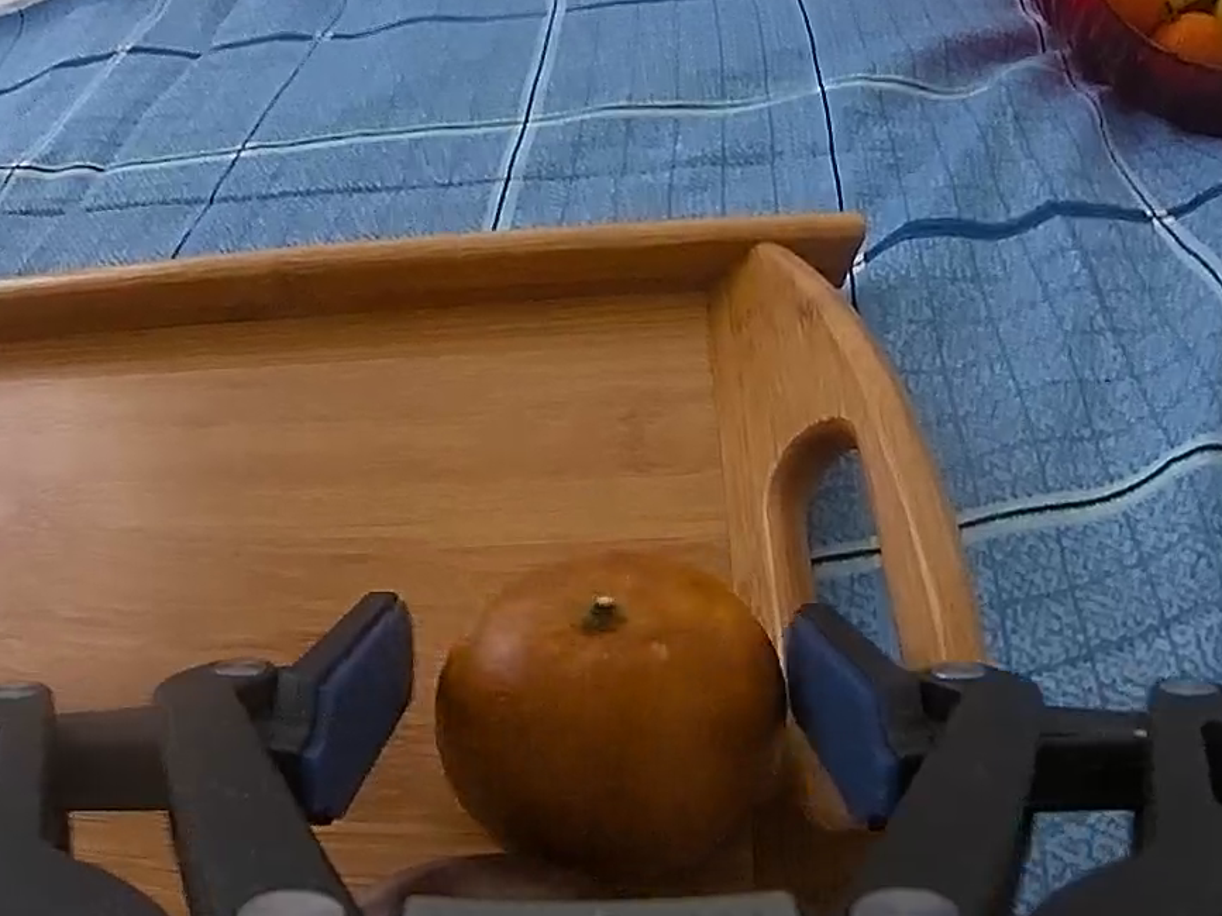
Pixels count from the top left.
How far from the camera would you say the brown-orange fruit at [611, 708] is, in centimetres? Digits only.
13.8
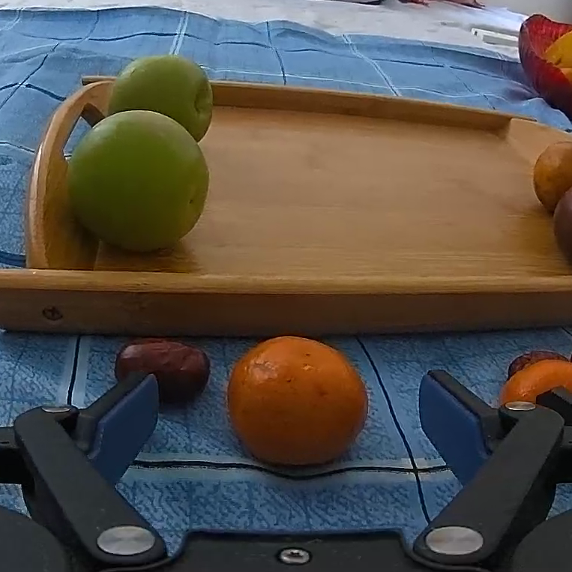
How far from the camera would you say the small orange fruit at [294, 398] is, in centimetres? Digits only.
14.8
